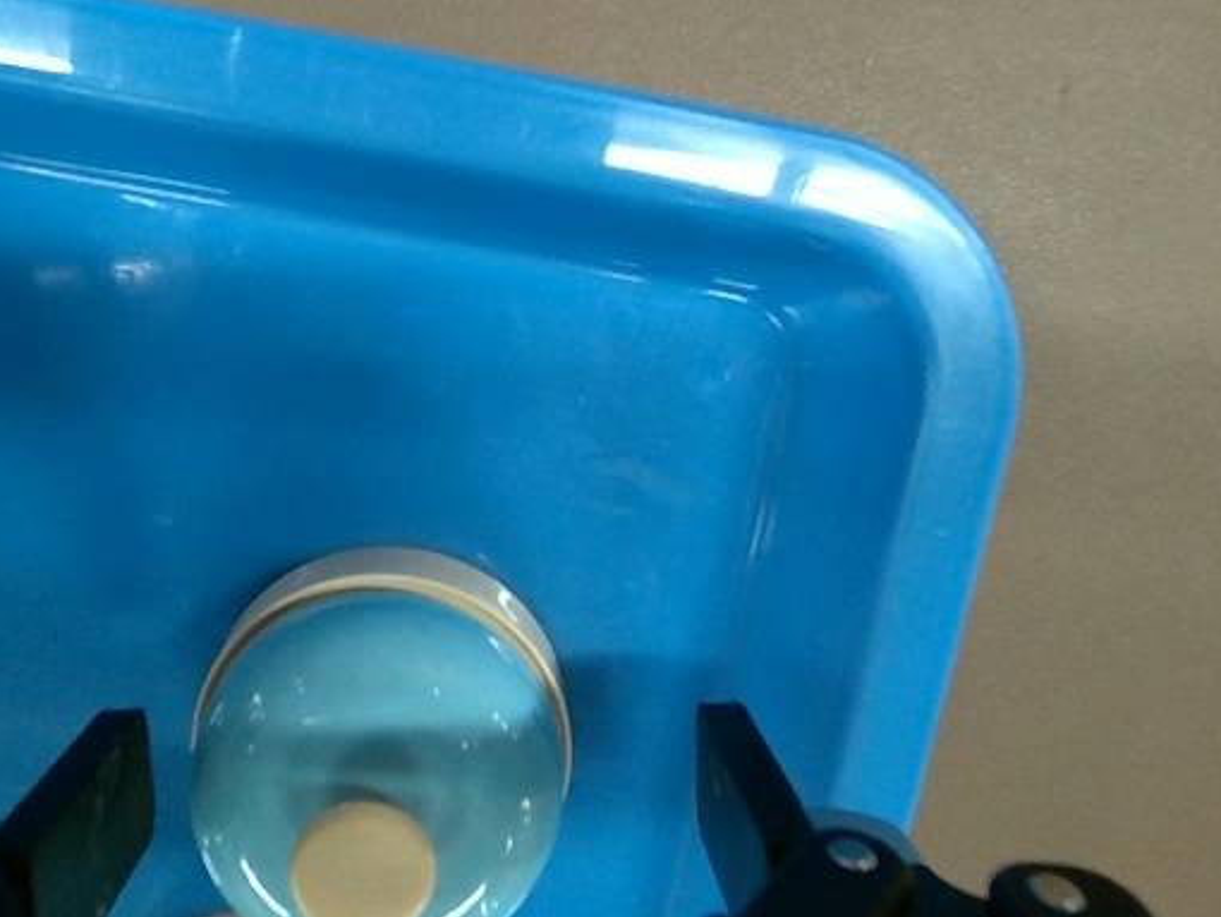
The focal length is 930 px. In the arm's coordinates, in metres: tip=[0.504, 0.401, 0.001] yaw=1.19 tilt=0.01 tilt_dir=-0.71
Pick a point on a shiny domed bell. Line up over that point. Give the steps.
Shiny domed bell: at (384, 729)
Going straight down, the gripper lands at: (423, 721)
Gap right in the image ≈ -0.004 m
Gap up in the image ≈ 0.016 m
Image right, in the arm's axes = (cos(yaw), sin(yaw)) = (cos(1.19), sin(1.19)) = (0.372, 0.928)
Image up, in the arm's axes = (-sin(yaw), cos(yaw)) = (-0.928, 0.372)
Move = gap right * image right + gap up * image up = -0.004 * (0.372, 0.928) + 0.016 * (-0.928, 0.372) = (-0.016, 0.002) m
Goal = tip + move = (0.504, 0.401) + (-0.016, 0.002) = (0.488, 0.403) m
Distance to move = sqrt((-0.016)^2 + 0.002^2) = 0.016 m
Lined up already (within 0.02 m)? 0.016 < 0.02, so yes
